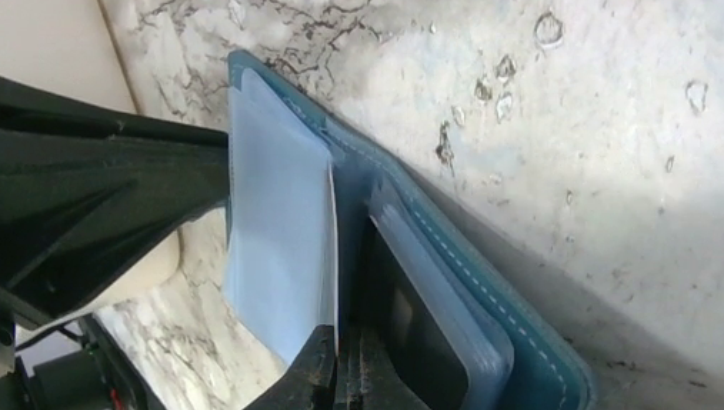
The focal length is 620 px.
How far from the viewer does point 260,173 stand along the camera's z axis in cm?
19.0

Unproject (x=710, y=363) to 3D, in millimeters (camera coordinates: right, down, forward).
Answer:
(56, 26, 96)

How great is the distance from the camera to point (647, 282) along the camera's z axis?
103 mm

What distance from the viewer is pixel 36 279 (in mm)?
195

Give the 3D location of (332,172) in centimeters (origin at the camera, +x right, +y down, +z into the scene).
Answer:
(-0.7, -0.8, 15.6)

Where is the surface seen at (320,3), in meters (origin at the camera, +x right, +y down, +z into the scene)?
(-0.010, -0.051, 0.163)

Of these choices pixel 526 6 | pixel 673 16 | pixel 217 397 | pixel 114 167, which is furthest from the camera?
pixel 217 397

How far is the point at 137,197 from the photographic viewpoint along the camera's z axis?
0.197 m

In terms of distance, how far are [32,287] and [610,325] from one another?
0.555ft

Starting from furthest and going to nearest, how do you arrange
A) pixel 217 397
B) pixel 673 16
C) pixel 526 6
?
1. pixel 217 397
2. pixel 526 6
3. pixel 673 16

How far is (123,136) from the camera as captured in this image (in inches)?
7.57

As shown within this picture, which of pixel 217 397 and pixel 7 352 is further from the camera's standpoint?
pixel 217 397

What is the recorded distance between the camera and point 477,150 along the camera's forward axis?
12.9 cm

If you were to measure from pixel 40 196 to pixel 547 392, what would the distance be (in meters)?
0.153

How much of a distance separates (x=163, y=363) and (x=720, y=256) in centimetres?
38.8

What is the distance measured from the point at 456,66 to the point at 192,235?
0.198m

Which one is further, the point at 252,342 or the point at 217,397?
the point at 217,397

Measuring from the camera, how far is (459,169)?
0.441 feet

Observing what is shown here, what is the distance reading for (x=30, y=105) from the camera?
0.183 meters

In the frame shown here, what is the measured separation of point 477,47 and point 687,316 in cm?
6.2

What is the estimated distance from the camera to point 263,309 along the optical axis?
0.208 metres

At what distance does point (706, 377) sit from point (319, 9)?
0.123m

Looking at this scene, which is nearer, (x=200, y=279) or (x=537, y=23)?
(x=537, y=23)
